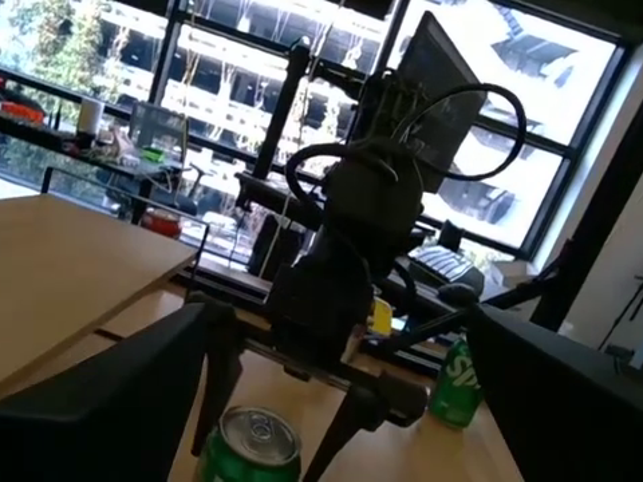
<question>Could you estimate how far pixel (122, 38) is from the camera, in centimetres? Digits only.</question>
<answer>322</answer>
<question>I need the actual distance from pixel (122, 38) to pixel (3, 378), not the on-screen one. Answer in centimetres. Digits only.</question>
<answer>369</answer>
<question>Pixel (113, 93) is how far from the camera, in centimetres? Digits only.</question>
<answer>330</answer>
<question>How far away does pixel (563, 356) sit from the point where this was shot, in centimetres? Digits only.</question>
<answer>8</answer>
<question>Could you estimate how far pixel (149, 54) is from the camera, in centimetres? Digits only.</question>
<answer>327</answer>
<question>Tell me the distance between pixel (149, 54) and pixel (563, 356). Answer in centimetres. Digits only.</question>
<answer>377</answer>
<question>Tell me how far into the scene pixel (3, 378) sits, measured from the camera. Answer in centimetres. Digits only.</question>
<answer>21</answer>
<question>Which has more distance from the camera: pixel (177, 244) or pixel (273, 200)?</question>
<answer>pixel (273, 200)</answer>
